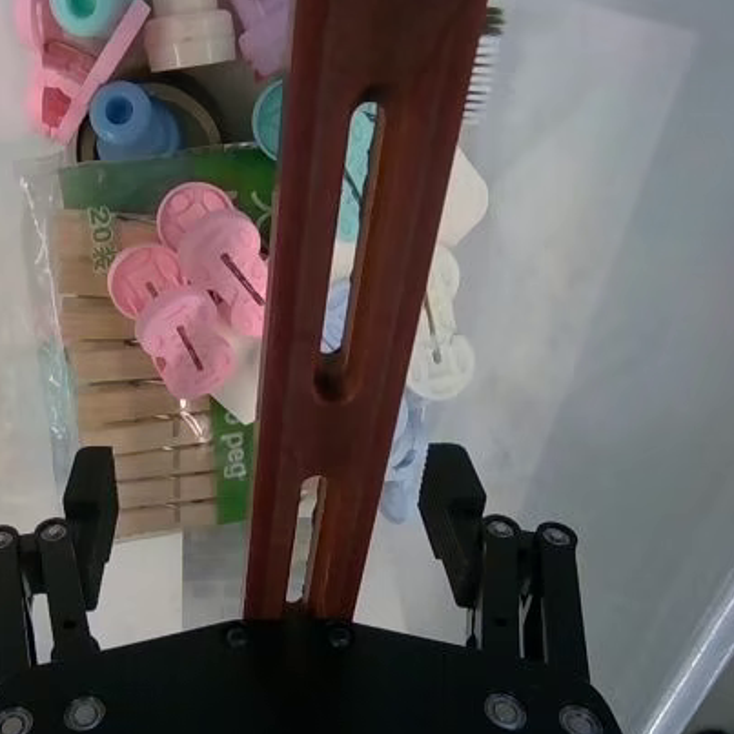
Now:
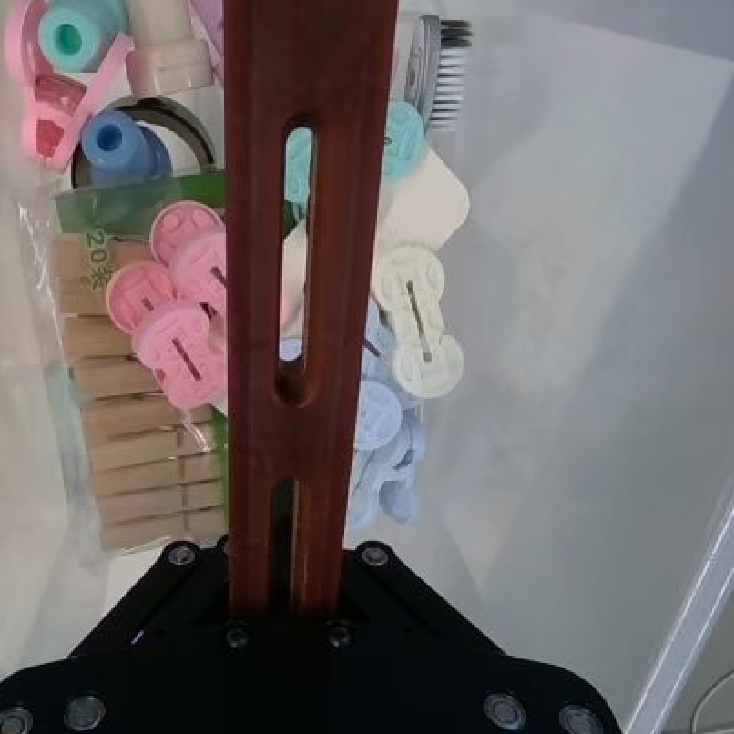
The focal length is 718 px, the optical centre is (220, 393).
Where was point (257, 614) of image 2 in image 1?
on the gripper
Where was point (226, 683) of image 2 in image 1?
on the gripper
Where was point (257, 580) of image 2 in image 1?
on the gripper
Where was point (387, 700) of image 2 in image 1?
on the gripper
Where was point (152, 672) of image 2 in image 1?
on the gripper
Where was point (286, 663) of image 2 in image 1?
on the gripper
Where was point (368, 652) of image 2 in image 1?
on the gripper
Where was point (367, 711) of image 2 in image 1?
on the gripper
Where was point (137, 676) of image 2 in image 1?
on the gripper
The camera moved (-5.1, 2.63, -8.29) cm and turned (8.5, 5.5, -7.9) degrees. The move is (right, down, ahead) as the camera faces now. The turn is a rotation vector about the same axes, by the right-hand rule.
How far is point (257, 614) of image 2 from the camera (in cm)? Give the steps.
In image 1: it moves with the camera, so can't triangulate
Depth ~ 13.0 cm
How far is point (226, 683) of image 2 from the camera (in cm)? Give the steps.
In image 1: it moves with the camera, so can't triangulate
Depth ~ 11.3 cm
